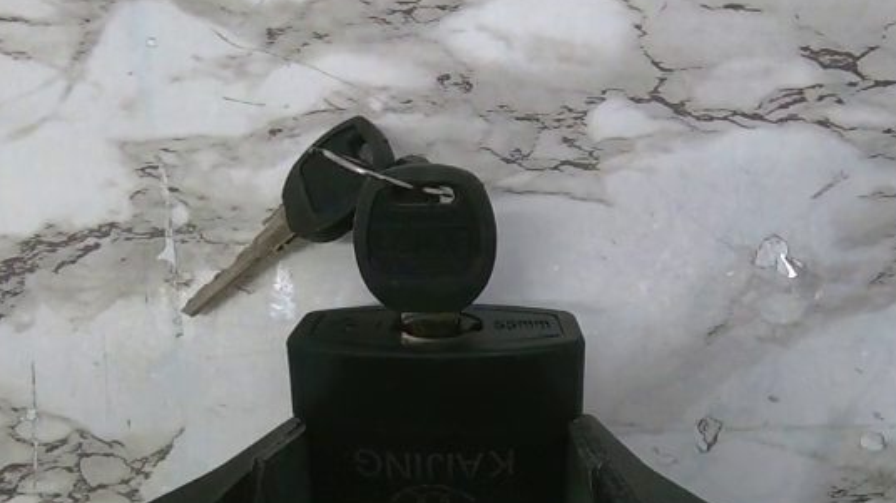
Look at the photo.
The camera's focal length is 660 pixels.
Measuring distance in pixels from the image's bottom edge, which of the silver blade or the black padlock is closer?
The black padlock
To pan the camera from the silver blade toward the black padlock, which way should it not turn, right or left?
Left
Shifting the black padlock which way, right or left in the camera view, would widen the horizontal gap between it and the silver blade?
Right
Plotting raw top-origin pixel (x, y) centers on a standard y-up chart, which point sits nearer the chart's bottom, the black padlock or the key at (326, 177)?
The key
